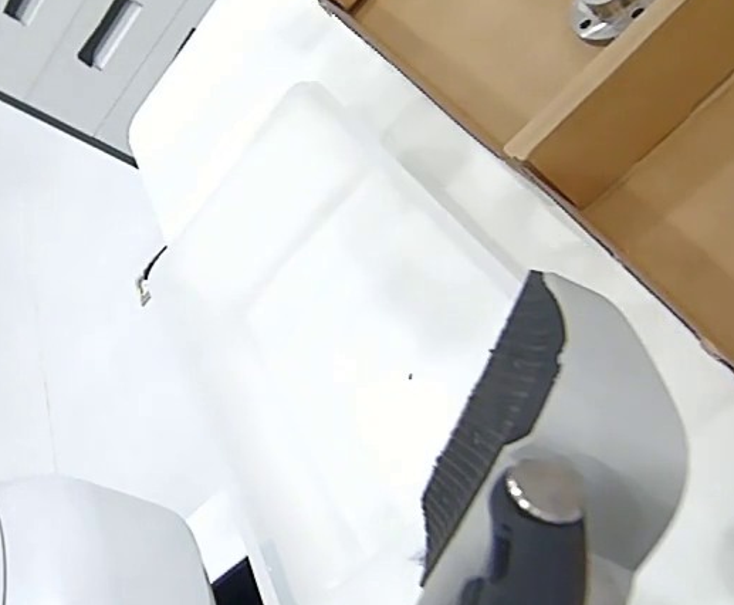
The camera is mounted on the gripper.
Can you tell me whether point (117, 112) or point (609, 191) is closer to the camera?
Point (609, 191)

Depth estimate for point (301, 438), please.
19.8 inches

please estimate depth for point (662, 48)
14.4 inches

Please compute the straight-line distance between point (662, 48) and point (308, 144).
9.1 inches

